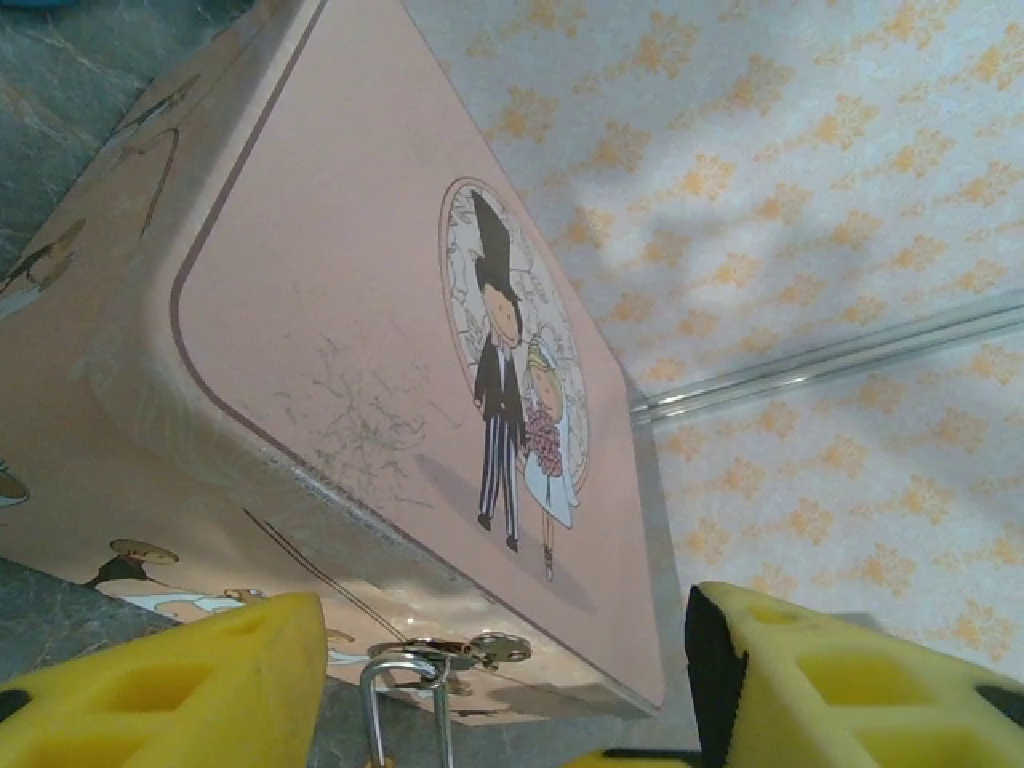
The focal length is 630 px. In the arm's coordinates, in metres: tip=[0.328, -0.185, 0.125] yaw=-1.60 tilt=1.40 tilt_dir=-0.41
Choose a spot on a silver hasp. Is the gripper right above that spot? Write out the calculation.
Silver hasp: pixel (466, 650)
Where the gripper would land: (359, 645)
Offset right in the image ~ 0.064 m
Offset up in the image ~ 0.020 m
Image right, in the arm's axes = (cos(yaw), sin(yaw)) = (cos(-1.60), sin(-1.60)) = (-0.029, -1.000)
Image up, in the arm's axes = (-sin(yaw), cos(yaw)) = (1.000, -0.029)
Move = offset right * image right + offset up * image up = 0.064 * (-0.029, -1.000) + 0.020 * (1.000, -0.029) = (0.018, -0.065) m
Goal = tip + move = (0.328, -0.185) + (0.018, -0.065) = (0.346, -0.250) m
Length of the move = sqrt(0.018**2 + (-0.065)**2) = 0.067 m
Lined up (within 0.02 m)? 0.067 >= 0.02, so no
